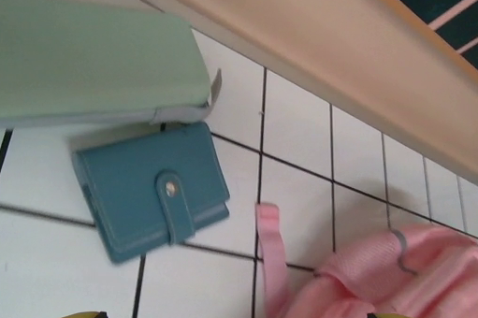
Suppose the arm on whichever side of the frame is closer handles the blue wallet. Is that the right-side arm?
no

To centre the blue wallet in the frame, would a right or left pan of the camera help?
left

